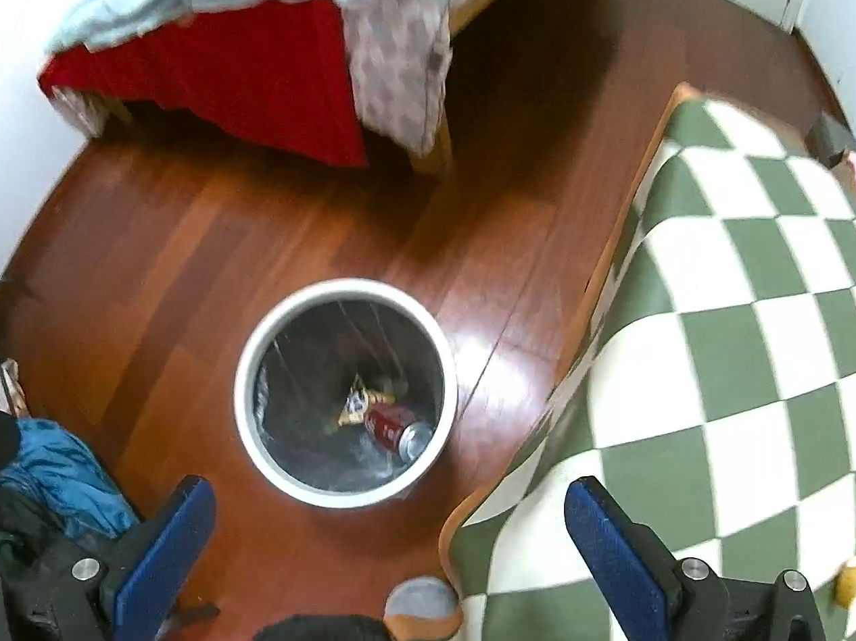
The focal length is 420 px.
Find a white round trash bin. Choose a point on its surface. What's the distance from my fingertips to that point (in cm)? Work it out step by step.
Where the fingertips would meet: at (394, 474), depth ≈ 12.9 cm
White round trash bin: at (334, 331), depth ≈ 52.4 cm
Ahead = object depth - fingertip depth = 52.4 - 12.9 = 39.5 cm
Right of the fingertips ≈ -7.2 cm
Down from the fingertips ≈ -7.0 cm
Distance = √(ahead² + right² + down²) = √(39.5² + (-7.2)² + (-7.0)²) = 40.8 cm
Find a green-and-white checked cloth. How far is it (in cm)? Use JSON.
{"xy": [729, 396], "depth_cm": 19.9}
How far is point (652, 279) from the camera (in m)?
0.236
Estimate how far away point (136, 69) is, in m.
0.723
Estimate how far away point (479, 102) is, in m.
0.846
